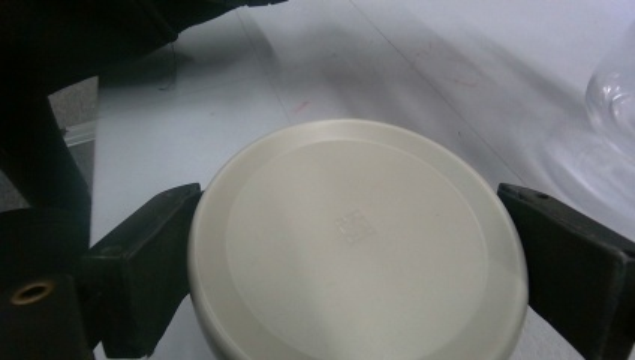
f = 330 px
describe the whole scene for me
A round, cream-coloured object sits between two dark gripper jaws above a pale work surface. A clear, see-through item is partly visible at the right edge, and dark equipment fills the upper left.
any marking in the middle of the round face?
Yes, there's a faint, squarish embossed mark near the centre.
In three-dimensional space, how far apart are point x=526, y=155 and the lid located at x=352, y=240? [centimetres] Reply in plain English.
I'd say 13.6 cm.
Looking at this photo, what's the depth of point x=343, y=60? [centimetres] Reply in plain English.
It's 21.9 cm away.
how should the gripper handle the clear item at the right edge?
Approach it slowly and grip it gently, since it's see-through and only partly in view.
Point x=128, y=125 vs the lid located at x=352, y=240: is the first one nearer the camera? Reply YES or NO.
NO.
